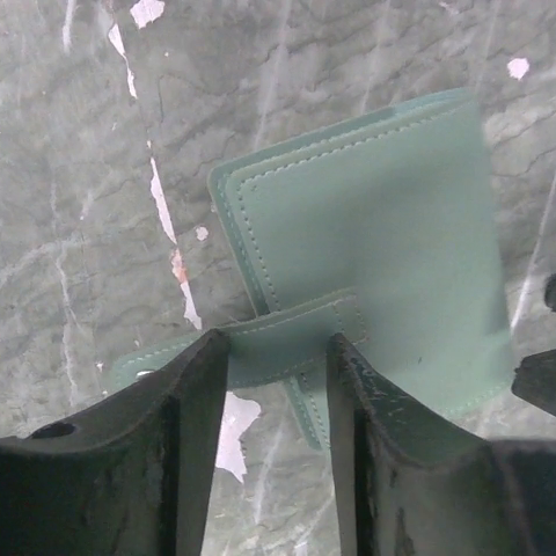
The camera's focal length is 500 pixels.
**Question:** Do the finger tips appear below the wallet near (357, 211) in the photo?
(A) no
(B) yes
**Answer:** B

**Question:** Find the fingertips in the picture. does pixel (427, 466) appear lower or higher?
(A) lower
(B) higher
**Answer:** A

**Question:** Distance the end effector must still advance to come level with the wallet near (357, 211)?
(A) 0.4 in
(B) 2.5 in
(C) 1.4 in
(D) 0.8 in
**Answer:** C

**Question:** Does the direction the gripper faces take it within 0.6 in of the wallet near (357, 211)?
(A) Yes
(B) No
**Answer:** B

